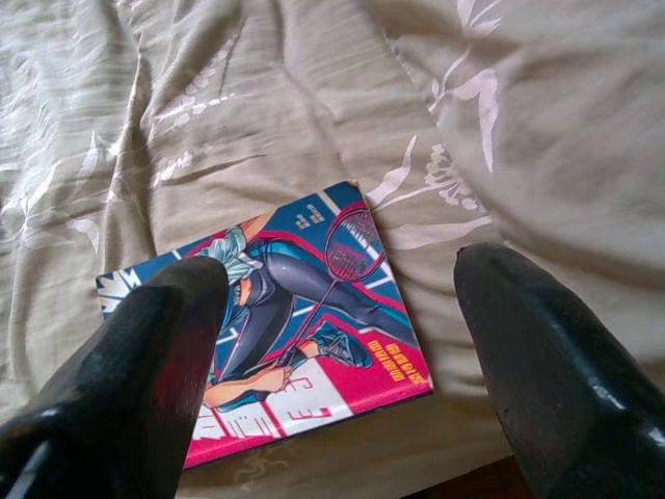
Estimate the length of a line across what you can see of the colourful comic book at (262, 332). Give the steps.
Actual size ≈ 14.5 cm
Opposite edges: (225, 231), (299, 432)
Size in pixels = sqrt((299 - 225)^2 + (432 - 231)^2) = 214 px
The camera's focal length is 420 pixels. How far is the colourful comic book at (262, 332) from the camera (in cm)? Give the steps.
Distance from the camera = focal length * actual size / size in pixels = 420 * 14.5 / 214 = 28.5 cm
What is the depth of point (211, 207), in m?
0.33
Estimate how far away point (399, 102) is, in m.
0.31
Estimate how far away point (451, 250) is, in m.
0.27
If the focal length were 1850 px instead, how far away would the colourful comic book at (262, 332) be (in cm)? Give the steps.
Distance from the camera = focal length * actual size / size in pixels = 1850 * 14.5 / 214 = 125.4 cm
